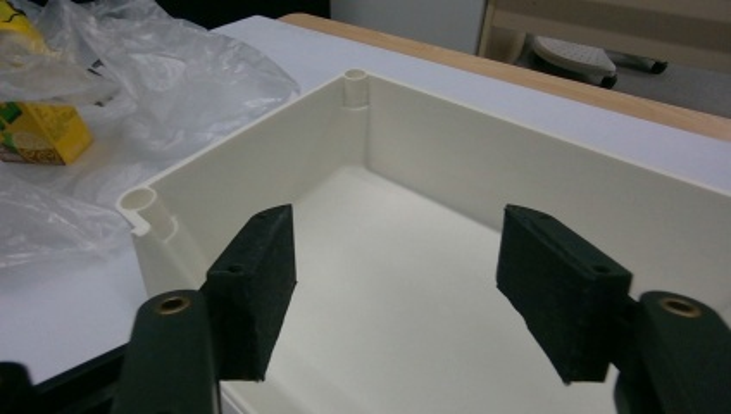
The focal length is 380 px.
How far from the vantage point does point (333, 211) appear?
28.4 cm

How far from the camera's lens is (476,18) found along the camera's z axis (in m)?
1.359

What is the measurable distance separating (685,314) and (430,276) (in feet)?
0.596

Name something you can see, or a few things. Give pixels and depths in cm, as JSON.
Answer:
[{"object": "yellow carton", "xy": [40, 133], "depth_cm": 31.0}]

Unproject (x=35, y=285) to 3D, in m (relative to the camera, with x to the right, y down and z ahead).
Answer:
(-0.212, 0.051, 0.239)

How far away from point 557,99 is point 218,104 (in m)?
0.349

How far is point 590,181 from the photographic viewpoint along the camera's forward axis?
0.215 metres

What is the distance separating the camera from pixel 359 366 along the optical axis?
7.87 inches

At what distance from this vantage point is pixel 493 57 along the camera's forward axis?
5.091ft

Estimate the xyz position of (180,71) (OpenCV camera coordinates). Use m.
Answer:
(-0.159, -0.116, 0.320)

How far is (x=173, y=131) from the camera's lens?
34.0 cm

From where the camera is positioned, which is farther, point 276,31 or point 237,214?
point 276,31

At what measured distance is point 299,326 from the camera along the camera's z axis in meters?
0.217

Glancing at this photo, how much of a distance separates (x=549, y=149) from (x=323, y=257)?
0.512 feet

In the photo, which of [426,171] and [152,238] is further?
[426,171]

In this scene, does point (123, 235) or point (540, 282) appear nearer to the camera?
point (540, 282)

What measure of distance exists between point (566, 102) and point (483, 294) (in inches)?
10.81

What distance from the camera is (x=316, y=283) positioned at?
0.780 feet
